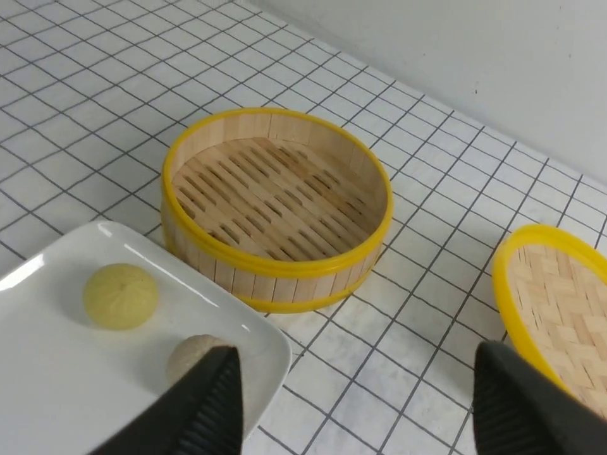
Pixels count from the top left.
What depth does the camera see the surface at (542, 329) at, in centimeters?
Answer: About 50 cm.
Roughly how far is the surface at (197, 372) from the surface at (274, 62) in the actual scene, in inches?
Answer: About 30 in.
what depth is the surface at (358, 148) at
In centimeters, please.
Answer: About 61 cm.
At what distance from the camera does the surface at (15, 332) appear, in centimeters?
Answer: About 47 cm.
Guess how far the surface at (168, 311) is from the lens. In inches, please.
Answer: About 20 in.
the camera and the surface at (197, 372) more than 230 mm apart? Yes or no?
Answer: No.
